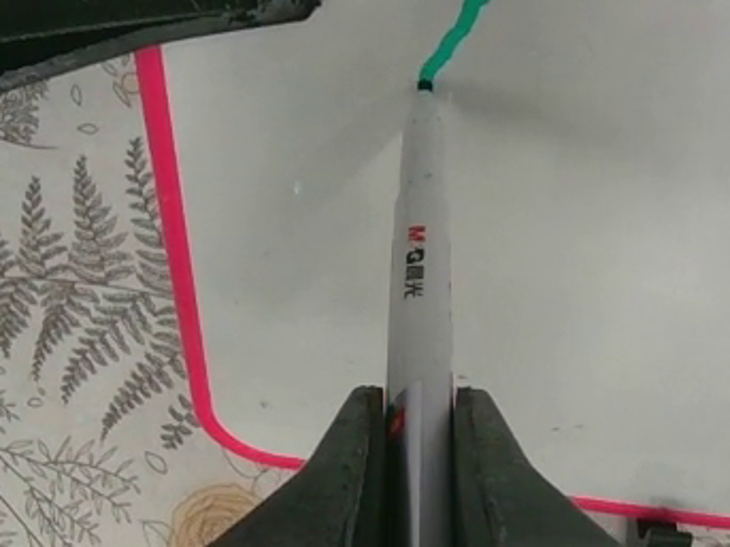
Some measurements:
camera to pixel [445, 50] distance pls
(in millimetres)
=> 181 mm
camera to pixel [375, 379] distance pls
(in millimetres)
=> 258 mm
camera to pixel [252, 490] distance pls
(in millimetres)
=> 314 mm
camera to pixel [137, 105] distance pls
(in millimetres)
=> 321 mm
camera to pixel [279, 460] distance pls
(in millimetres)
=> 296 mm
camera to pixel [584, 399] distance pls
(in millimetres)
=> 256 mm
